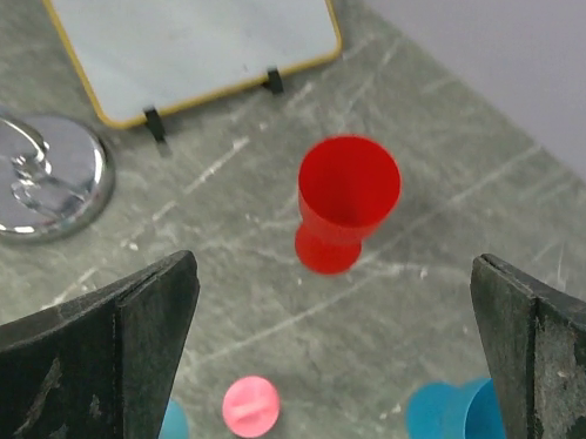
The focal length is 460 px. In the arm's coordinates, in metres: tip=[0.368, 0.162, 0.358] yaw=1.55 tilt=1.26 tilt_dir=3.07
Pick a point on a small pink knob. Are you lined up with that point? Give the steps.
Small pink knob: pixel (253, 399)
Spot straight below the gripper: (291, 347)
Error right in the picture ≈ -0.031 m
Error up in the picture ≈ -0.048 m
Picture right, in the arm's axes = (cos(yaw), sin(yaw)) = (cos(1.55), sin(1.55)) = (0.021, 1.000)
Picture up, in the arm's axes = (-sin(yaw), cos(yaw)) = (-1.000, 0.021)
Move = error right · picture right + error up · picture up = -0.031 · (0.021, 1.000) + (-0.048) · (-1.000, 0.021) = (0.047, -0.032) m
New position = tip + move = (0.368, 0.162) + (0.047, -0.032) = (0.415, 0.130) m
Distance to move = √(0.047² + (-0.032)²) = 0.057 m
Lined up (within 0.02 m)? 0.057 ≥ 0.02, so no
